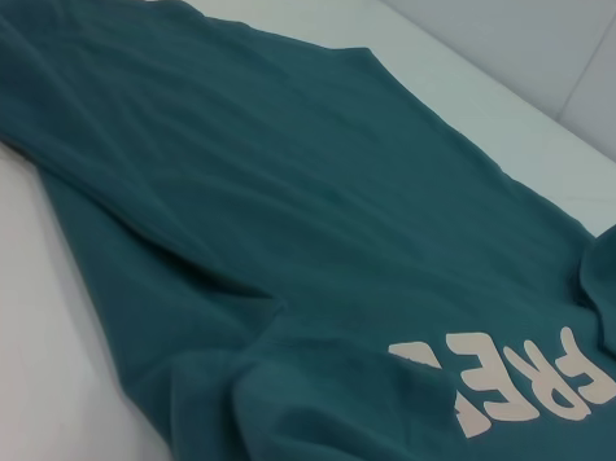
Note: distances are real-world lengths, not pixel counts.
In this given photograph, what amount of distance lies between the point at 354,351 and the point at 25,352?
0.449 ft

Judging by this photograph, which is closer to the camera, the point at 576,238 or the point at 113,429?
the point at 113,429

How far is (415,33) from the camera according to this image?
44.55 inches

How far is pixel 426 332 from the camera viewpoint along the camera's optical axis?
0.40 m

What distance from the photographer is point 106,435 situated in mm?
266

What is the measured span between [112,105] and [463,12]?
29.55 inches

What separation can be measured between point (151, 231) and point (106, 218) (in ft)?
0.07

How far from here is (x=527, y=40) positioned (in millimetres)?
1045

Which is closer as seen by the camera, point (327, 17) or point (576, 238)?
point (576, 238)

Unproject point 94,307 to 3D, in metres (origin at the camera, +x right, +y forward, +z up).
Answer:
(-0.086, 0.321, -0.031)

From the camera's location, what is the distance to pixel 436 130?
729 mm

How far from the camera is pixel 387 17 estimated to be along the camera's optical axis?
3.737 feet

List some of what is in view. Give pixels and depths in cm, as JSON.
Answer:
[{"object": "shirt", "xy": [245, 185], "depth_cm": 47.6}]

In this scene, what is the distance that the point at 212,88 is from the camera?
589mm

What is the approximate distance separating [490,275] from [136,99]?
25.4 centimetres

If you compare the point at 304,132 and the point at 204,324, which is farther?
the point at 304,132

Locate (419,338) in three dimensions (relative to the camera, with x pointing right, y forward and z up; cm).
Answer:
(5.5, 39.1, -5.4)

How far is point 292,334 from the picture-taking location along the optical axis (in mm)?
348
